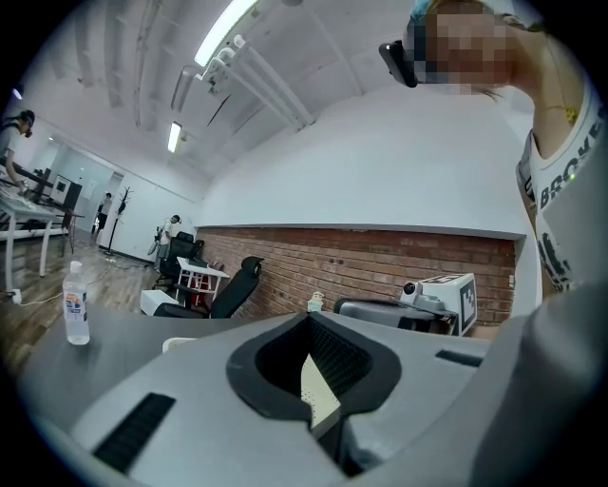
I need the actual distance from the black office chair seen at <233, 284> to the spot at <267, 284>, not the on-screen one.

316 mm

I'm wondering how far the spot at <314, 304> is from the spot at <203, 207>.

4047 mm

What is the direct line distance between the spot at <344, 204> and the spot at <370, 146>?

532 mm

